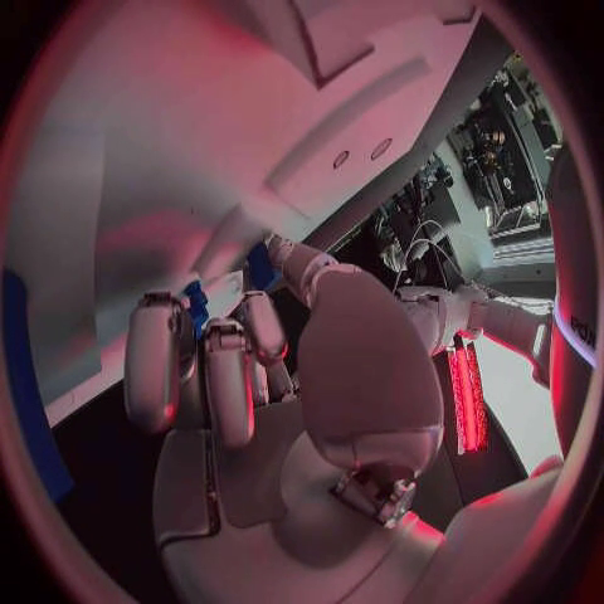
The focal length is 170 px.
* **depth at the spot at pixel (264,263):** 12.0 cm
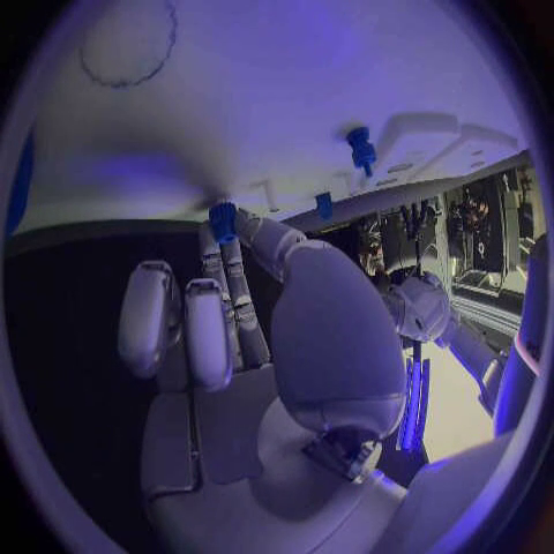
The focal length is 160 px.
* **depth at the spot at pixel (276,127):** 5.8 cm
